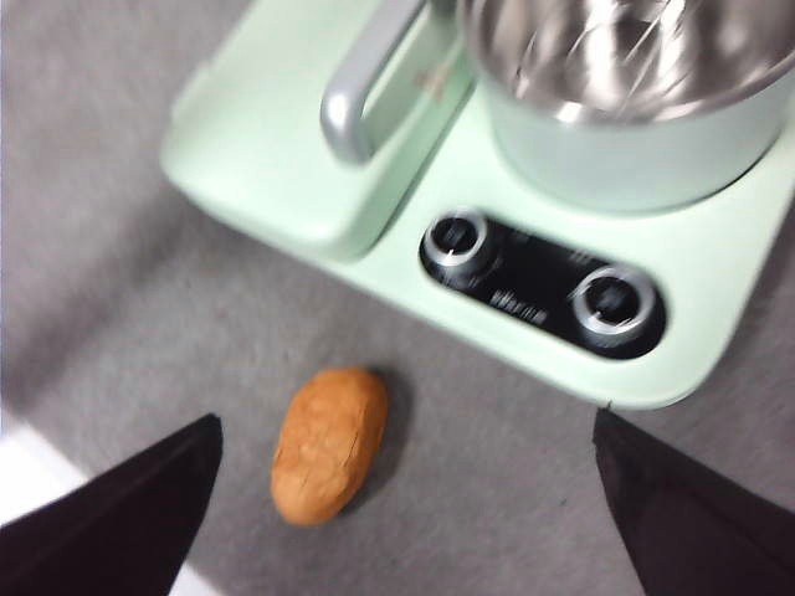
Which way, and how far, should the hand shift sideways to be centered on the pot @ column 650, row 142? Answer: right 4 inches
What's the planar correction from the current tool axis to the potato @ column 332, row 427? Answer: left 2 inches; down 4 inches
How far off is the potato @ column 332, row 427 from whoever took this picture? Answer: 12 inches
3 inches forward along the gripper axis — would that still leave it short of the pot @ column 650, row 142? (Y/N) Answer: Y
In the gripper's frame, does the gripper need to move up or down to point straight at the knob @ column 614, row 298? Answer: down
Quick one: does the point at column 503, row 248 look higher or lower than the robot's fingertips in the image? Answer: higher
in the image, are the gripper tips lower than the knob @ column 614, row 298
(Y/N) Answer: Y
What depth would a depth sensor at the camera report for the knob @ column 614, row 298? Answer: 10 inches
